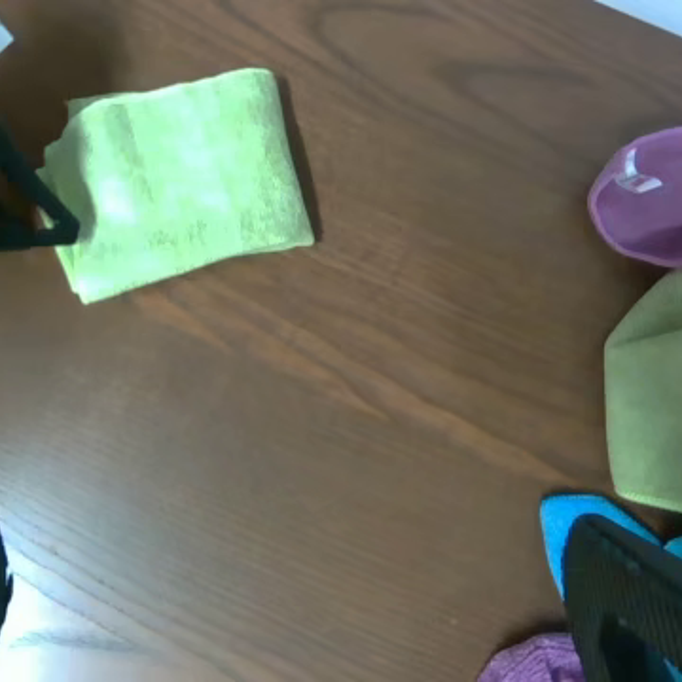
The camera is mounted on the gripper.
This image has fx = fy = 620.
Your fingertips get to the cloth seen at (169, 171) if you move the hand 67 mm left, 7 mm up and 317 mm forward.
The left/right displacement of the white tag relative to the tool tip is 236 mm right.
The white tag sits 403 mm from the camera.
